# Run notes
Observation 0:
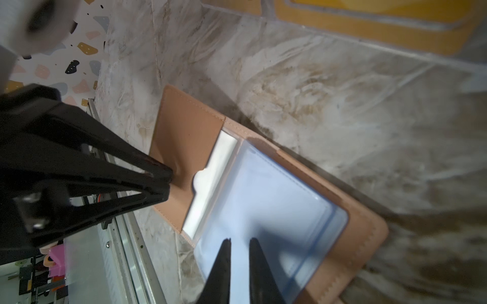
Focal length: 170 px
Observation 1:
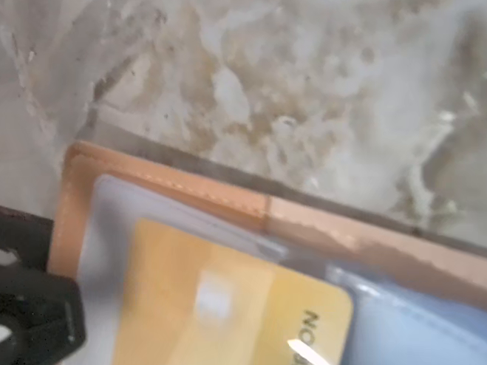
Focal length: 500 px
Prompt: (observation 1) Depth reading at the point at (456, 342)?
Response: I'd estimate 0.080 m.

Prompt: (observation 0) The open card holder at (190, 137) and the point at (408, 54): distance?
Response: About 0.126 m apart.

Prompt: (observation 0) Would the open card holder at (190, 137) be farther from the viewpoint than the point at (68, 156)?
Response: yes

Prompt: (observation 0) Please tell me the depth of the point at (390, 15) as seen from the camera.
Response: It's 0.066 m away.

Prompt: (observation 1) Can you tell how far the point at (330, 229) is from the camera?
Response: Roughly 0.096 m from the viewpoint.

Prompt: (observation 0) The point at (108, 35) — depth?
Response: That's 0.415 m.

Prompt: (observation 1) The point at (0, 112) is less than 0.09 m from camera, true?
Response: no

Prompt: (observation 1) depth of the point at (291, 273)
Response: It's 0.089 m away.

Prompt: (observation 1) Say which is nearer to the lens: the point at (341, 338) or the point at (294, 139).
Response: The nearer one is the point at (341, 338).

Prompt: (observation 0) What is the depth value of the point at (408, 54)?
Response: I'd estimate 0.070 m.

